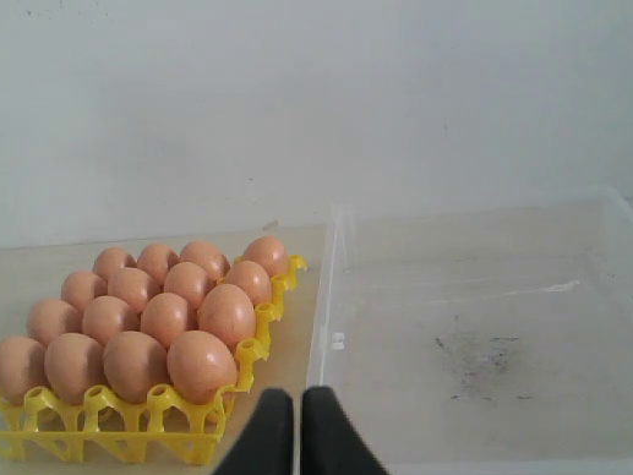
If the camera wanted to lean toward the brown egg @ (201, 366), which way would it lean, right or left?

left

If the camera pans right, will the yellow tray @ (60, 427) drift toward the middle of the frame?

no

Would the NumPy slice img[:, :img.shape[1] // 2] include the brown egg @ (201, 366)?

yes

